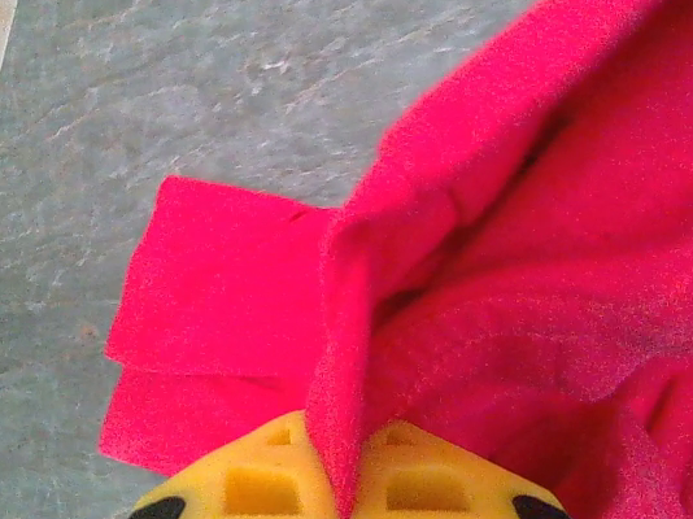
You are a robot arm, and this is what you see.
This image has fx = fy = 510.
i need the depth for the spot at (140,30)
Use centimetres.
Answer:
approximately 40.7 cm
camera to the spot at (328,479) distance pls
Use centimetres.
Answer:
approximately 6.9 cm
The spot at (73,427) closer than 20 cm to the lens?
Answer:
no
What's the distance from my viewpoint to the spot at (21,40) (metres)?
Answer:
approximately 0.455 m
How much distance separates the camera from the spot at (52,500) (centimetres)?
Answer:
approximately 37.3 cm
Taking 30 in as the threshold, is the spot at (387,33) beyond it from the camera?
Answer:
no
